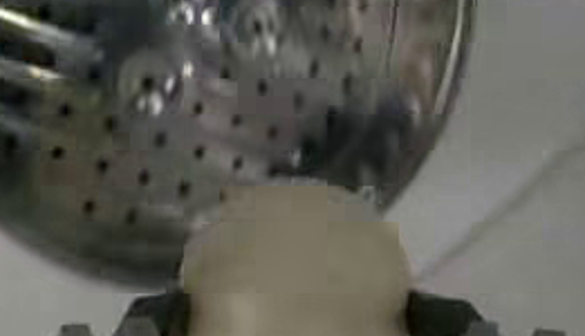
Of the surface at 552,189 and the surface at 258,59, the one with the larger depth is the surface at 552,189.
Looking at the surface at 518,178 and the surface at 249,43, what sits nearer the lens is the surface at 249,43.
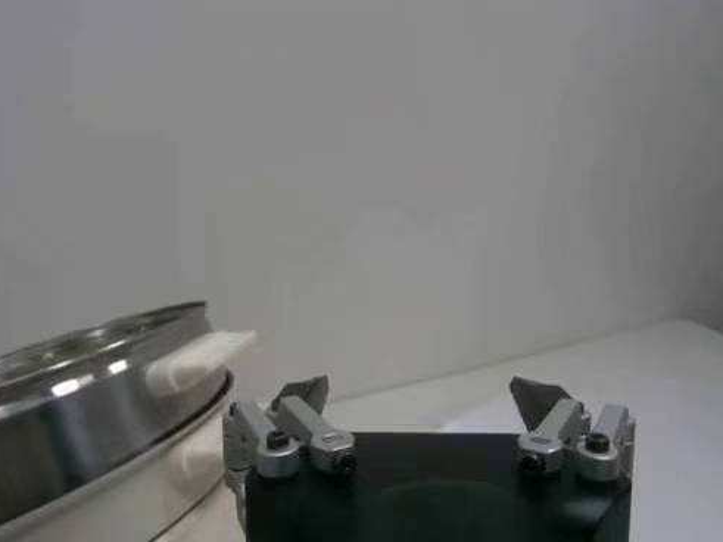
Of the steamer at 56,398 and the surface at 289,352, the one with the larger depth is the surface at 289,352.
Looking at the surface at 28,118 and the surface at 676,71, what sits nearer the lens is the surface at 676,71.
